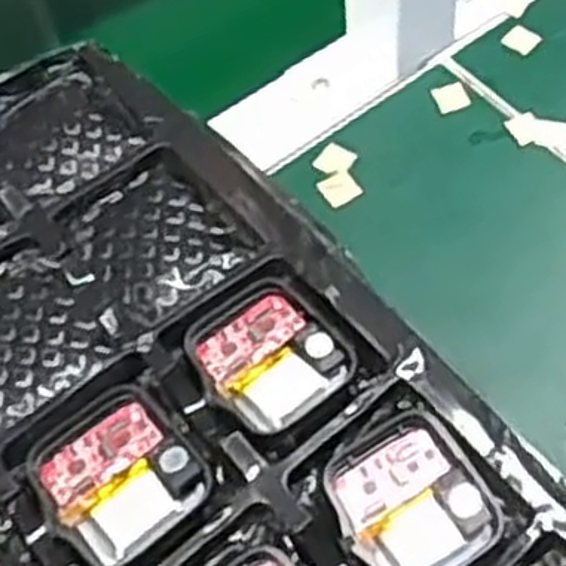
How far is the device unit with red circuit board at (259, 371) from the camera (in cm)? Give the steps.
Edge pixels: (220, 404), (321, 324)
True size ≈ 3.6 cm
Size in the image = √((321 - 220)² + (404 - 324)²) = 129 px
Focal length ≈ 1070 px
Depth = focal length × true size / size in the image = 1070 × 3.6 / 129 = 29.9 cm
